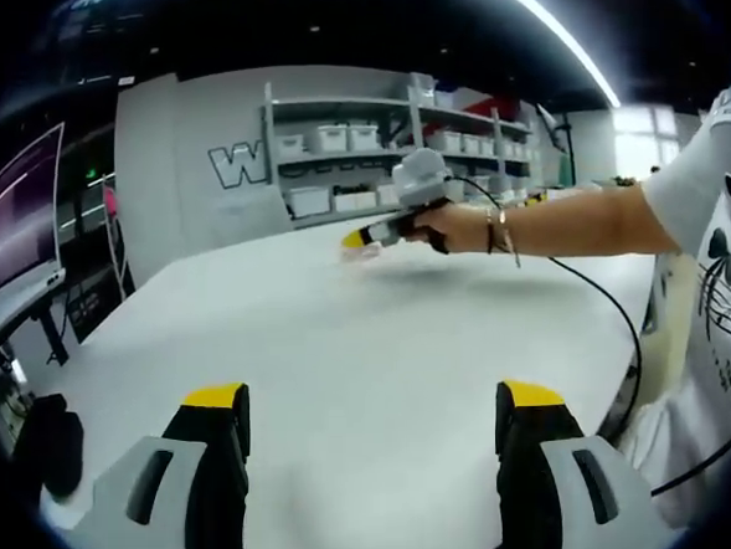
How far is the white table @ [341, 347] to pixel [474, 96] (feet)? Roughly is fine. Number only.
17
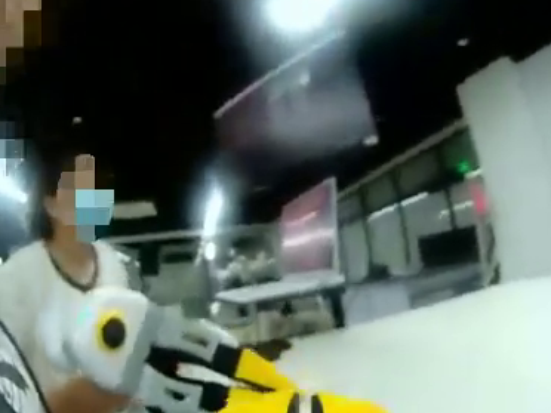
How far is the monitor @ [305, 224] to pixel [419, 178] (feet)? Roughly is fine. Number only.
11
